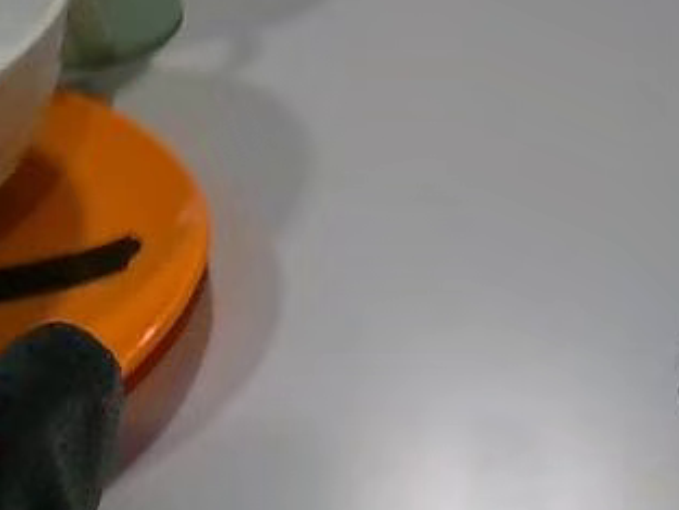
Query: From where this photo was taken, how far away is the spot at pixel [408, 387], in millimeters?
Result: It's 214 mm away.
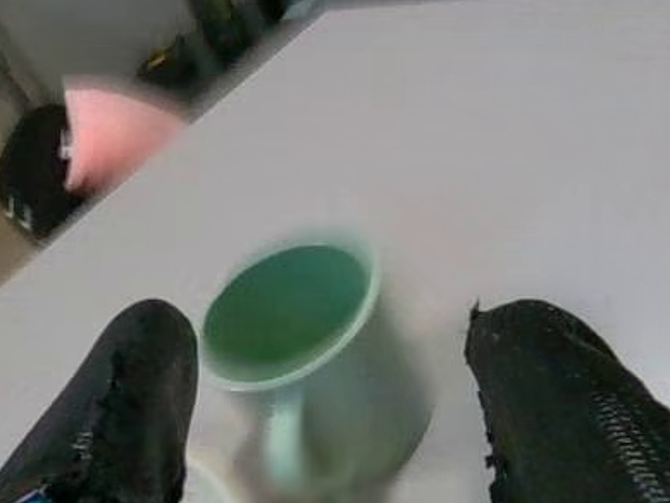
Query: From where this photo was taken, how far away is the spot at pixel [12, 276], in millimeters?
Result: It's 647 mm away.
